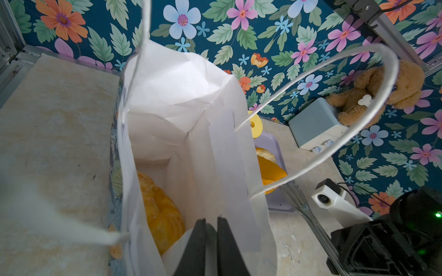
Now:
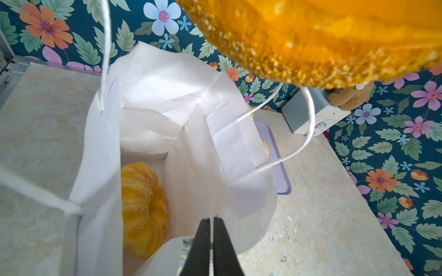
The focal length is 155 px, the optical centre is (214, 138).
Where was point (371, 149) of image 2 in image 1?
[376, 171]
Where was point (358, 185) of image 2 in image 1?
[359, 206]
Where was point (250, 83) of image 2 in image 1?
[260, 94]
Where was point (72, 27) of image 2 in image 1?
[88, 21]
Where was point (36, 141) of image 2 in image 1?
[41, 138]
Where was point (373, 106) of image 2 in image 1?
[380, 128]
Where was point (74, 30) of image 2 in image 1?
[90, 25]
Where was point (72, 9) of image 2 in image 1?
[91, 4]
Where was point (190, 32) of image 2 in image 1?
[207, 38]
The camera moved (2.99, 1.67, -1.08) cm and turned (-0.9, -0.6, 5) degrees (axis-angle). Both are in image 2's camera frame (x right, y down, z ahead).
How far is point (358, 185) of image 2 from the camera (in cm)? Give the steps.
Match in image 1: (359, 206)
Lens distortion: small
With the camera's turn undone = (359, 206) rotated by (0.9, 0.6, -5) degrees = (366, 191)
Parallax in x = 366 - 358 = 8 px, too small to triangulate
Depth by eye: about 69.0 cm
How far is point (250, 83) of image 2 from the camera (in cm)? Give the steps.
Match in image 1: (260, 94)
Lens distortion: small
With the camera's turn undone = (260, 94) rotated by (0.9, 0.6, -5) degrees = (258, 87)
Parallax in x = 258 - 250 = 8 px, too small to triangulate
Depth by eye: about 59.4 cm
